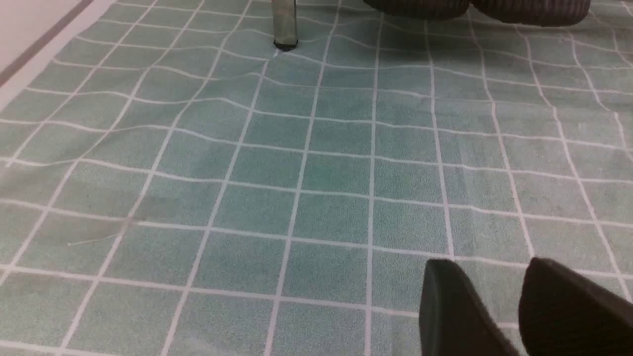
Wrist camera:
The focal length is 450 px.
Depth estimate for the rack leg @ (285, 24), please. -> about 15.8 in
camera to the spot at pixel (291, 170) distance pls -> about 12.0 in
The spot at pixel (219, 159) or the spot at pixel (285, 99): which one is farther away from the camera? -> the spot at pixel (285, 99)
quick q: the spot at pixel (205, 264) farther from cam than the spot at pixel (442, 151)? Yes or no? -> no
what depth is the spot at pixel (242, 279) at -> about 9.6 in
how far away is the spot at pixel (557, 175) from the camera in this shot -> about 12.3 in
